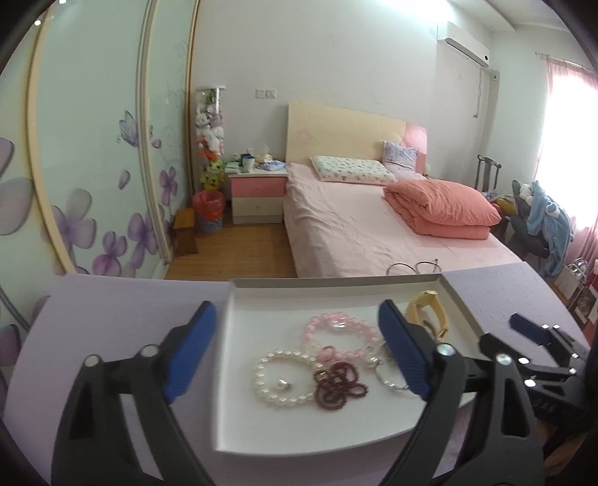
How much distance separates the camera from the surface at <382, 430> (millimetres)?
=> 156 millimetres
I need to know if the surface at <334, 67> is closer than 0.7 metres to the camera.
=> No
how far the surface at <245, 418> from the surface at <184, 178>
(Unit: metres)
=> 1.981 metres
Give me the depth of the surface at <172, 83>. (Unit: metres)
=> 1.172 metres
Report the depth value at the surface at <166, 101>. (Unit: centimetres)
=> 114.7 centimetres
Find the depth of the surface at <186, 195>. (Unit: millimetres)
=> 1826 millimetres
